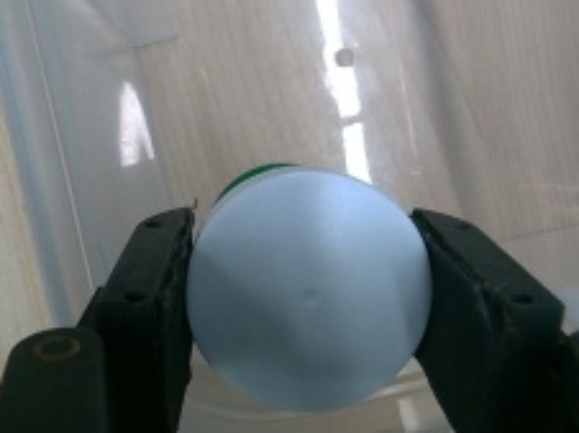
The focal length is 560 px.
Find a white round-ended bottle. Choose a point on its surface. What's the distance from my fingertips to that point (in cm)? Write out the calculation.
Where the fingertips would meet: pixel (296, 249), depth ≈ 11.2 cm
White round-ended bottle: pixel (306, 288), depth ≈ 8.6 cm
Ahead = object depth - fingertip depth = 8.6 - 11.2 = -2.6 cm
Right of the fingertips ≈ -0.1 cm
Down from the fingertips ≈ 0.4 cm
Straight-line distance = sqrt(ahead^2 + right^2 + down^2) = sqrt((-2.6)^2 + (-0.1)^2 + 0.4^2) = 2.6 cm
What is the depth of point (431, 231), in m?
0.09
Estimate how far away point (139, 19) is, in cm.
18.4
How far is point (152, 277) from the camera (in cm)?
7.8
